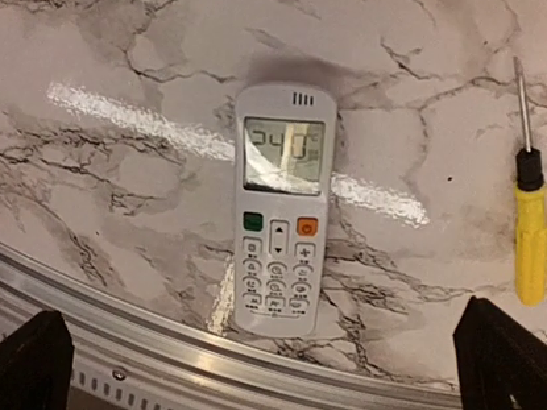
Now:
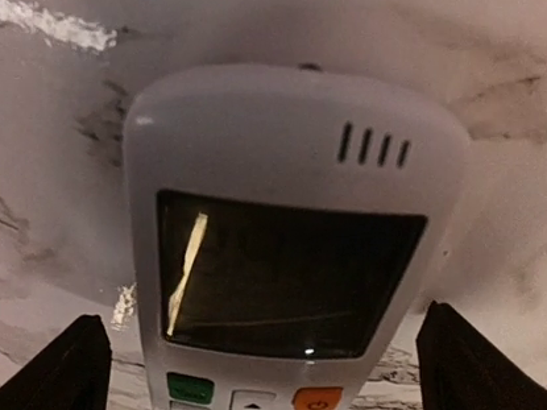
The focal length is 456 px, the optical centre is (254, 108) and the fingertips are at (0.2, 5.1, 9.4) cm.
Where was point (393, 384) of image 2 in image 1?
[363, 265]
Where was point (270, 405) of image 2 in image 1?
[287, 230]
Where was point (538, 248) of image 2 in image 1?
[411, 166]
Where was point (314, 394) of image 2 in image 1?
[303, 221]
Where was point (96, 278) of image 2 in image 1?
[213, 187]
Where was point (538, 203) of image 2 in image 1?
[400, 140]
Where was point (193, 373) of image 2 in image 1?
[254, 210]
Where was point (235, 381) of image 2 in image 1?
[271, 213]
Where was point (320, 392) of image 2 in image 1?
[307, 221]
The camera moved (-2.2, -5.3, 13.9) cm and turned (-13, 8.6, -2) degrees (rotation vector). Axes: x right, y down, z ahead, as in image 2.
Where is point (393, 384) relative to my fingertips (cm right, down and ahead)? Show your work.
Same point in image 1: (363, 265)
Lens distortion: too large to triangulate
Depth ≈ 11.8 cm
Right of the camera ≈ 4.3 cm
Down from the camera ≈ 8.5 cm
Offset = (right, down, depth) − fingertips = (4.3, 8.5, 11.8) − (0.2, 5.1, 9.4) = (4.1, 3.4, 2.4) cm
Is that point where the fingertips would close? no
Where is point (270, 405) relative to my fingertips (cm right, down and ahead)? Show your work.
Same point in image 1: (287, 230)
Lens distortion: too large to triangulate
Depth ≈ 8.1 cm
Right of the camera ≈ 0.3 cm
Down from the camera ≈ 6.2 cm
Offset = (right, down, depth) − fingertips = (0.3, 6.2, 8.1) − (0.2, 5.1, 9.4) = (0.1, 1.1, -1.3) cm
Is that point where the fingertips would close? yes
